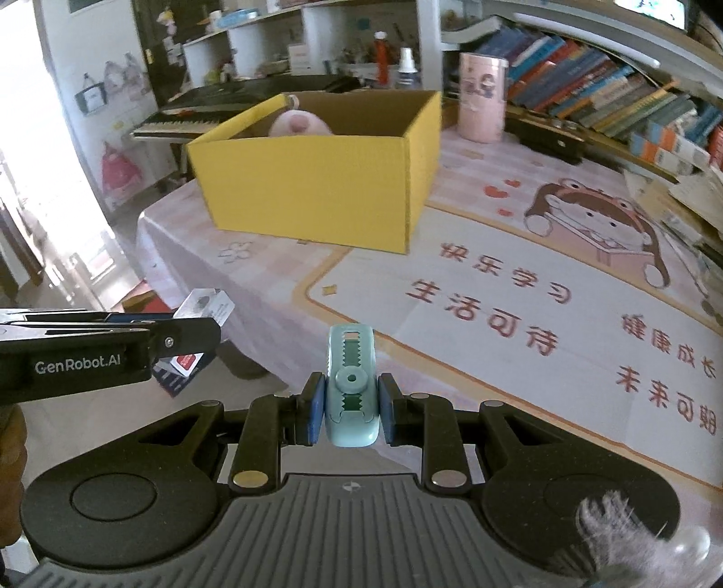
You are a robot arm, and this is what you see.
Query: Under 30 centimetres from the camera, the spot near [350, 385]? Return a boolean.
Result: True
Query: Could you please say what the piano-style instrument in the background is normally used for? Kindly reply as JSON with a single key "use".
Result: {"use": "playing music"}
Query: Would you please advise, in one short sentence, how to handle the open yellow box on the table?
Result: Please keep it upright and support it from underneath so that nothing falls out of its open top.
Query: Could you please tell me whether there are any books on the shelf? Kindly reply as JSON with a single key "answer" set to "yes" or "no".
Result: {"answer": "yes"}
